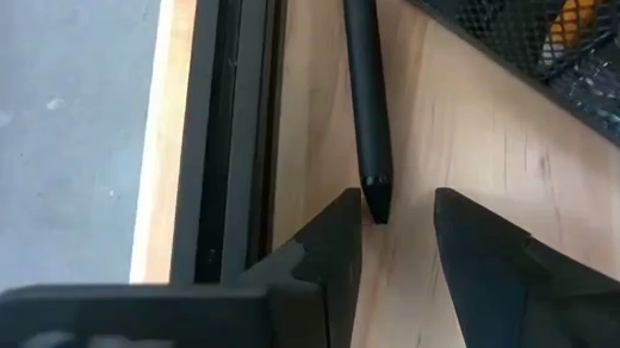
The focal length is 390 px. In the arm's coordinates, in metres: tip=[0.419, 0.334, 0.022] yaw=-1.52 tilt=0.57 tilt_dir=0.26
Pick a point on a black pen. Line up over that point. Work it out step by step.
Black pen: pixel (361, 50)
Going straight down, the gripper lands at: (400, 205)
Offset right in the picture ≈ -0.010 m
Offset up in the picture ≈ 0.043 m
Picture right, in the arm's axes = (cos(yaw), sin(yaw)) = (cos(-1.52), sin(-1.52)) = (0.051, -0.999)
Picture up, in the arm's axes = (-sin(yaw), cos(yaw)) = (0.999, 0.051)
Move = offset right · picture right + offset up · picture up = -0.010 · (0.051, -0.999) + 0.043 · (0.999, 0.051) = (0.042, 0.012) m
Goal = tip + move = (0.419, 0.334) + (0.042, 0.012) = (0.461, 0.346) m
Length of the move = √(0.042² + 0.012²) = 0.044 m
Already lined up (within 0.02 m)? 0.044 ≥ 0.02, so no
